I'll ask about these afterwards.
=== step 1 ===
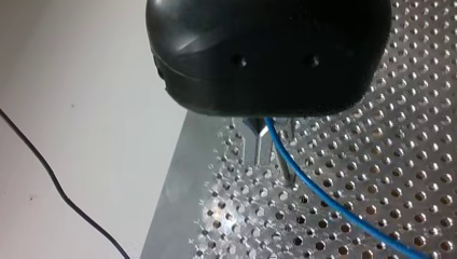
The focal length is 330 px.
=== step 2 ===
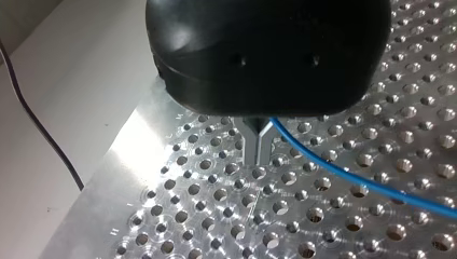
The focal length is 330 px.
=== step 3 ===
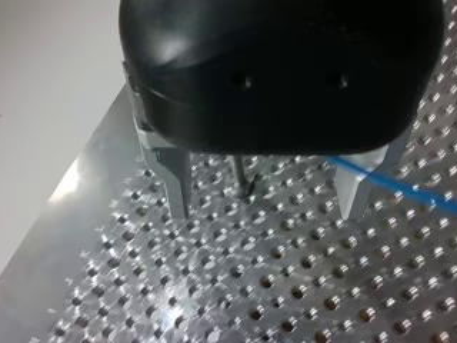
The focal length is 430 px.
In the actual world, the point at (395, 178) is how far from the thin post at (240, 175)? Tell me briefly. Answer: Roughly 4.0 inches in a straight line.
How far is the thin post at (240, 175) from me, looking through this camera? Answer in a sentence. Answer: The camera is 11.5 inches from the thin post at (240, 175).
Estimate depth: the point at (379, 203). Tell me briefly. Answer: Somewhere near 11.1 inches.
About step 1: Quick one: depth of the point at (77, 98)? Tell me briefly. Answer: 52.0 inches from the camera.
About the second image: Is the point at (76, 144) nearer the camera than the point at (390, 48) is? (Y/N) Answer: N
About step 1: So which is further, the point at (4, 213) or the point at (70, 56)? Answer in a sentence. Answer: The point at (70, 56) is farther.
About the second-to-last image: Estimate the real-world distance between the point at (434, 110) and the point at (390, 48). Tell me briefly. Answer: Around 2.5 inches.
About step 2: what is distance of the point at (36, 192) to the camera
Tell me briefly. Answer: Looks like 43.1 inches.
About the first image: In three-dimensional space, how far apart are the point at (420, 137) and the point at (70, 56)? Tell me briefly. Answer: Just about 59.8 inches.
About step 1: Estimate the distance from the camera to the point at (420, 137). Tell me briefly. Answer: Close to 12.5 inches.
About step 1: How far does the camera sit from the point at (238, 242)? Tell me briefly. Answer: 12.4 inches.
